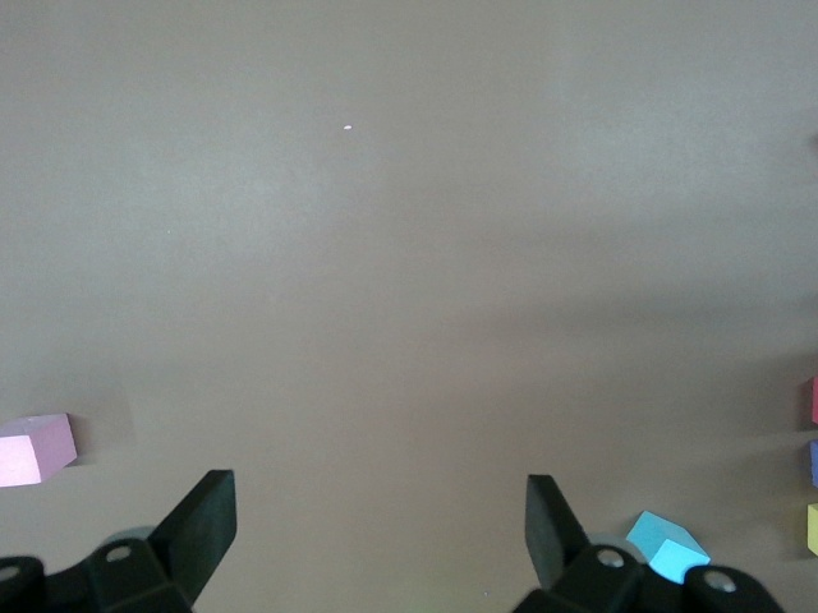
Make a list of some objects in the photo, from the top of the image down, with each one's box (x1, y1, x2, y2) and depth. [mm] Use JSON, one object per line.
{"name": "pink cube", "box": [0, 414, 77, 487], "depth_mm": 550}
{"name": "light blue cube", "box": [626, 511, 711, 584], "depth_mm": 578}

